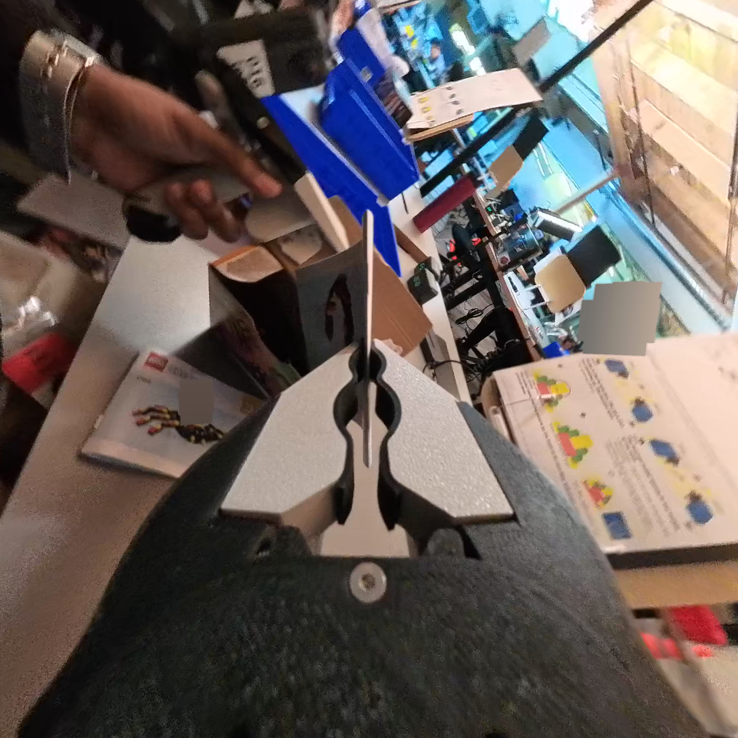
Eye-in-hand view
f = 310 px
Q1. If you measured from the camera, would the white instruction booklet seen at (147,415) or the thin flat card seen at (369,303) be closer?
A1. It's the thin flat card.

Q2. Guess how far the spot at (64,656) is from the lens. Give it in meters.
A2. Around 0.185 m.

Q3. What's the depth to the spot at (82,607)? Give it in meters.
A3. Somewhere near 0.198 m.

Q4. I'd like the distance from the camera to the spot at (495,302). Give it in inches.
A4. That's 83.7 in.

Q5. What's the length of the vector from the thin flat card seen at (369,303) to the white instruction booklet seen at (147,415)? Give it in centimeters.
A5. Approximately 23.9 cm.

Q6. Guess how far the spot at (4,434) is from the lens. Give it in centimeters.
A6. Close to 22.8 cm.

